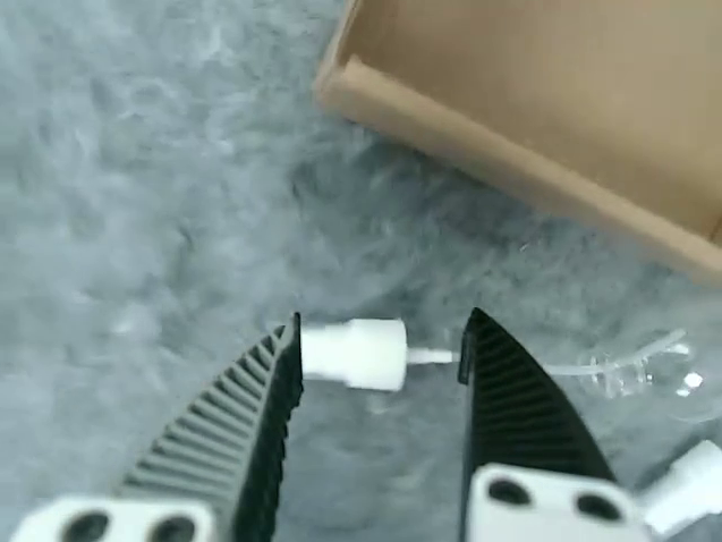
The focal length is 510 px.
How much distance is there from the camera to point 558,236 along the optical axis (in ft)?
0.551

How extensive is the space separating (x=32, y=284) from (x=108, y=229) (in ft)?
0.100

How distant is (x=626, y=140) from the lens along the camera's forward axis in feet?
0.530

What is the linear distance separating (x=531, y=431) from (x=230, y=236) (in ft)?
0.357

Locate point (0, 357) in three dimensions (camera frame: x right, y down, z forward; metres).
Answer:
(-0.118, 0.028, 0.167)

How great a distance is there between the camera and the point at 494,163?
12.4cm

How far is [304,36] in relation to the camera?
0.493 feet

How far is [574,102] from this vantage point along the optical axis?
0.518 ft

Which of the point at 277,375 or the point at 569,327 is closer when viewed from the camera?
the point at 277,375

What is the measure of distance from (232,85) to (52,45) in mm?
52

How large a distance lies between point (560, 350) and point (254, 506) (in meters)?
0.127

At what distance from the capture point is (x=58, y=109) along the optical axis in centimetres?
15.2

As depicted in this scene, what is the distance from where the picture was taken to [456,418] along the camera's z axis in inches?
7.18

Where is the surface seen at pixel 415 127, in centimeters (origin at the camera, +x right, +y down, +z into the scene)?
(1.3, -3.4, 12.2)

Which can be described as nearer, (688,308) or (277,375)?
(277,375)

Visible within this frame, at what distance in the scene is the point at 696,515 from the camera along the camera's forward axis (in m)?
0.190

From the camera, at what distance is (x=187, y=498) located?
0.078 m

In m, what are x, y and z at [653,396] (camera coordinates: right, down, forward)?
(0.105, 0.045, 0.184)

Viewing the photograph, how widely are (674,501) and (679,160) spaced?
12.4 cm

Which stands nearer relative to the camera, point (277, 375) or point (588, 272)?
point (277, 375)

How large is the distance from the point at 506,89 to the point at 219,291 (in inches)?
4.32
